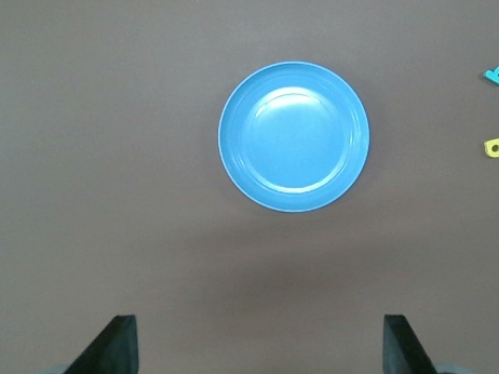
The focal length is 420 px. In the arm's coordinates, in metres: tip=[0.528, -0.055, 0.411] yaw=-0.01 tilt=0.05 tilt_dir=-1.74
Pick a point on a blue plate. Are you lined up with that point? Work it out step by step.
Blue plate: pixel (295, 137)
Spot straight below the gripper: (282, 170)
Error right in the image ~ 0.018 m
Error up in the image ~ 0.043 m
Image right, in the arm's axes = (cos(yaw), sin(yaw)) = (cos(-0.01), sin(-0.01)) = (1.000, -0.010)
Image up, in the arm's axes = (-sin(yaw), cos(yaw)) = (0.010, 1.000)
Move = error right * image right + error up * image up = 0.018 * (1.000, -0.010) + 0.043 * (0.010, 1.000) = (0.018, 0.043) m
New position = tip + move = (0.528, -0.055) + (0.018, 0.043) = (0.546, -0.012) m
Length of the move = sqrt(0.018**2 + 0.043**2) = 0.047 m
Lined up (within 0.02 m)? 0.047 >= 0.02, so no
